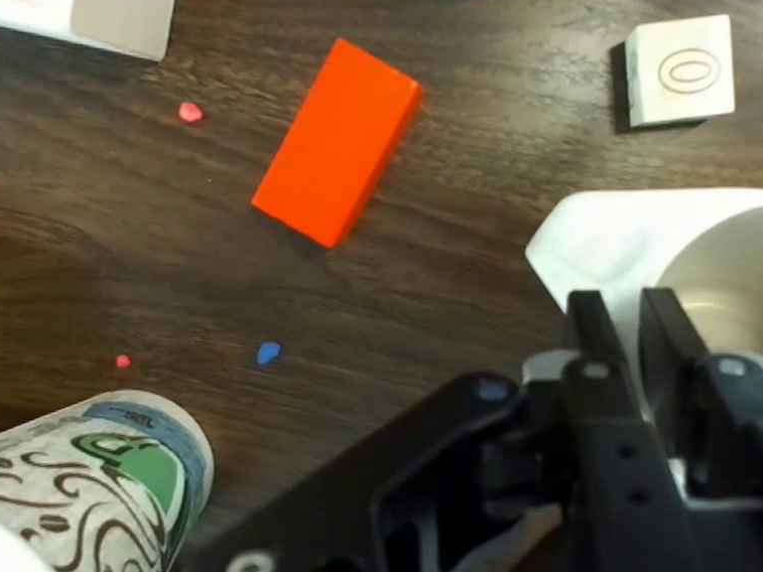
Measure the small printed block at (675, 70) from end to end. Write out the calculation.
True size ≈ 3.2 cm
Edges: (627, 76), (731, 65)
Size in pixels = √((731 − 627)² + (76 − 65)²) = 105 px
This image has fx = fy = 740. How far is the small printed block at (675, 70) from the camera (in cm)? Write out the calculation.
Distance from the camera = focal length × true size ÷ size in pixels = 740 × 3.2 ÷ 105 = 22.6 cm
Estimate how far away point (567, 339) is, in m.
0.161
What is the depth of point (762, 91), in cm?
25.9
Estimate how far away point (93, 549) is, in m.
0.177
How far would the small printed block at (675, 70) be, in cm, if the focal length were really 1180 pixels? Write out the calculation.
Distance from the camera = focal length × true size ÷ size in pixels = 1180 × 3.2 ÷ 105 = 36.0 cm
